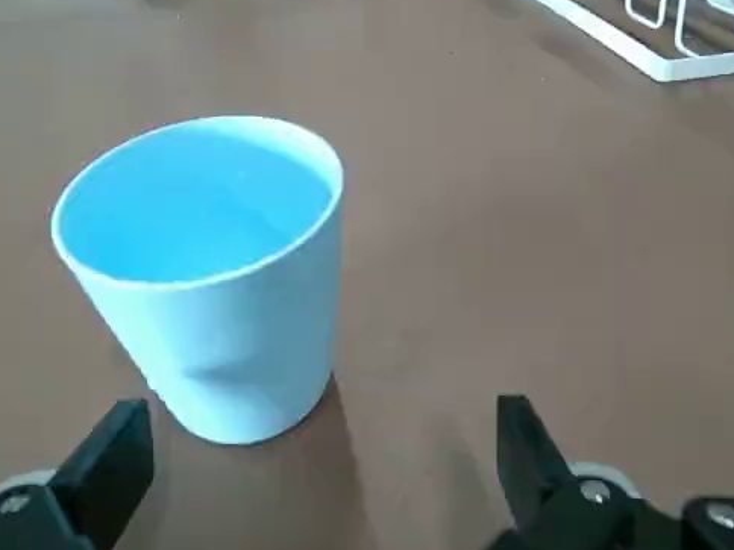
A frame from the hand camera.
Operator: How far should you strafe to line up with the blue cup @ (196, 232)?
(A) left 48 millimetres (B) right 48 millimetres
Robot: (A)
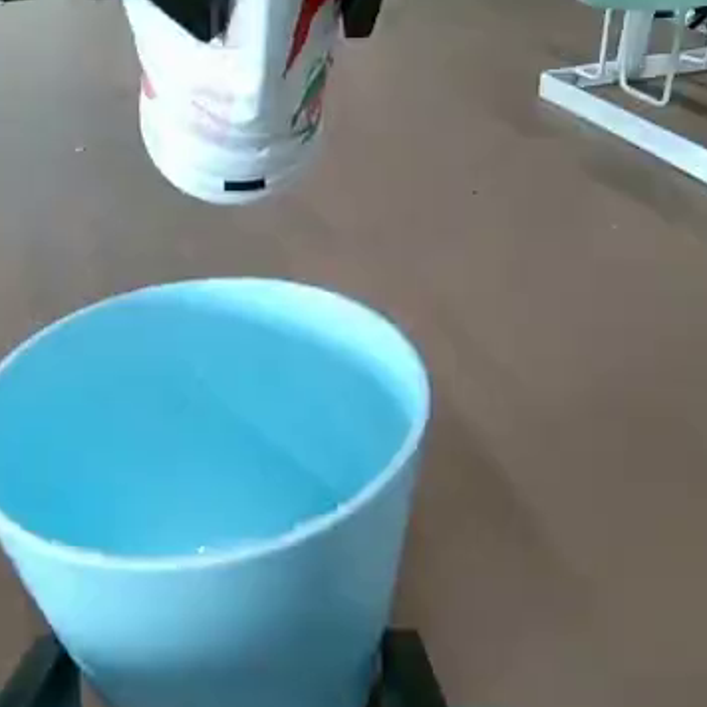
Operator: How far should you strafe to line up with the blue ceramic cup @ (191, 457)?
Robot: Left 11 millimetres
